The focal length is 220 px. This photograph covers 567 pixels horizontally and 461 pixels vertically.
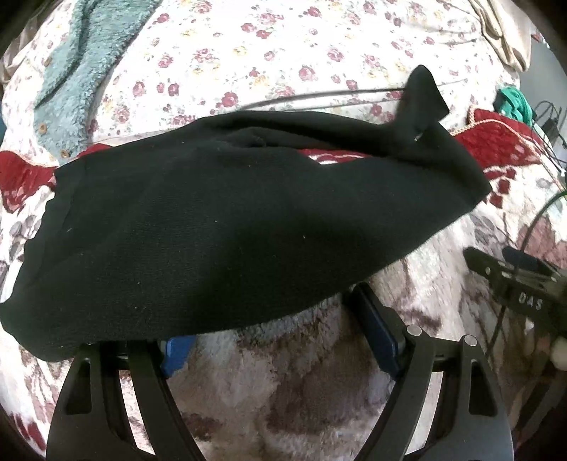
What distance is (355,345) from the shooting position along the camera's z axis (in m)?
0.100

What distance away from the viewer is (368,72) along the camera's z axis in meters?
0.263

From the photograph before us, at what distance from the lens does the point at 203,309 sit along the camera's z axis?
0.262 ft

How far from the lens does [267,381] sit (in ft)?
0.286

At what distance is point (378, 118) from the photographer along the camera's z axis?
0.295 meters

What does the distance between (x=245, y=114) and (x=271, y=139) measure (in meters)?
0.058

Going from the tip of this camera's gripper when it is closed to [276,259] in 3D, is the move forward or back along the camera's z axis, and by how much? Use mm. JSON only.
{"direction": "back", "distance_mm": 29}

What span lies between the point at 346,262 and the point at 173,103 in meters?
0.321

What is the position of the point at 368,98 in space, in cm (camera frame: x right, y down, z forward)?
(13.9, -21.0, 27.8)

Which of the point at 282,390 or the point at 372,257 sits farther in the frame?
the point at 372,257

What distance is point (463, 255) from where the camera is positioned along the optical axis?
143 mm

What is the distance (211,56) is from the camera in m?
0.234

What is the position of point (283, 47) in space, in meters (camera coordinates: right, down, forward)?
(0.004, -0.278, 0.243)

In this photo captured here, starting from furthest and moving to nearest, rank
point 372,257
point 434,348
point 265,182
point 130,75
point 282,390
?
1. point 130,75
2. point 265,182
3. point 372,257
4. point 282,390
5. point 434,348

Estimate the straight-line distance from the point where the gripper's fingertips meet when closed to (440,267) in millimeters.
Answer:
123

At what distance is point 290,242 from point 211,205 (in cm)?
5.0

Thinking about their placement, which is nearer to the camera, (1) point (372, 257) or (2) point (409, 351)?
(2) point (409, 351)

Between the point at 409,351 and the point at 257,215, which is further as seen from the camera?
the point at 257,215

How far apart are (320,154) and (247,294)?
0.190 metres

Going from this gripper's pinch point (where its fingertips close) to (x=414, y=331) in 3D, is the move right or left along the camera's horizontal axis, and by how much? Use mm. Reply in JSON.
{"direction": "right", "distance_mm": 56}

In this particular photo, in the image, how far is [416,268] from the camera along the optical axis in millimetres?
130

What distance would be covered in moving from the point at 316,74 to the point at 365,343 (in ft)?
1.097

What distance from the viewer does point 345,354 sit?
0.097 metres

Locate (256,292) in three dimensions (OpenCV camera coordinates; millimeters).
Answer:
(-10, 26, 90)

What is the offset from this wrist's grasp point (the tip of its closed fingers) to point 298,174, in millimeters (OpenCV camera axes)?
(12, -74, 15)

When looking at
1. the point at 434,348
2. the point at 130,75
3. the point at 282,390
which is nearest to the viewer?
the point at 434,348

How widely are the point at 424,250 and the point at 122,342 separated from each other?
0.635 feet
